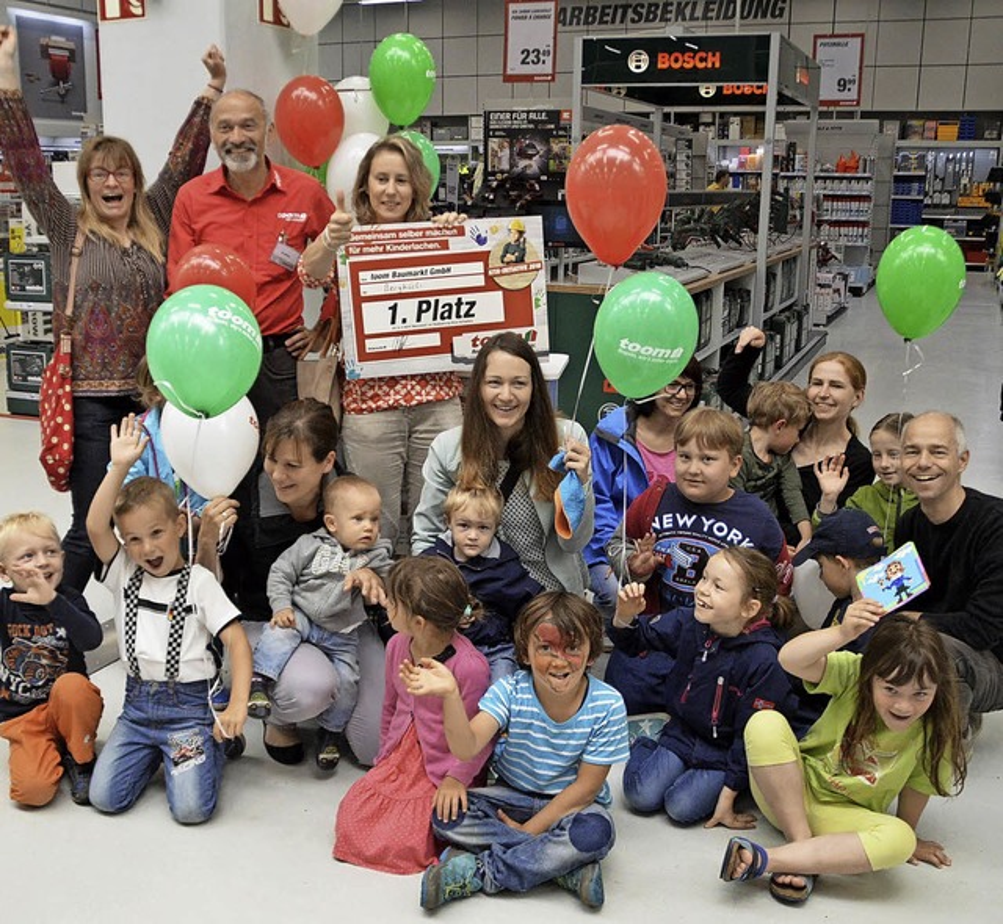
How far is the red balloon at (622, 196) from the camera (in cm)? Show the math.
Edge pixels: (617, 124), (617, 267)
Physical size ≈ 40.2 cm
Size in the image = 267 - 124 = 143 px
Focal length ≈ 1100 px
Depth = focal length * physical size / size in the image = 1100 * 40.2 / 143 = 309.2 cm
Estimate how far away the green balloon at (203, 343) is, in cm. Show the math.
Edge pixels: (203, 284), (203, 418)
Physical size ≈ 31.7 cm
Size in the image = 418 - 284 = 134 px
Depth = focal length * physical size / size in the image = 1100 * 31.7 / 134 = 260.2 cm
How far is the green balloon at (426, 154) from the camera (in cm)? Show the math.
Edge pixels: (406, 130), (437, 186)
Physical size ≈ 26.1 cm
Size in the image = sqrt((437 - 406)^2 + (186 - 130)^2) = 64 px
Depth = focal length * physical size / size in the image = 1100 * 26.1 / 64 = 448.6 cm
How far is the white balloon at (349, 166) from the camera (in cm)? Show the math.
Edge pixels: (364, 132), (334, 202)
Physical size ≈ 28.1 cm
Size in the image = sqrt((364 - 334)^2 + (202 - 132)^2) = 76 px
Depth = focal length * physical size / size in the image = 1100 * 28.1 / 76 = 406.7 cm
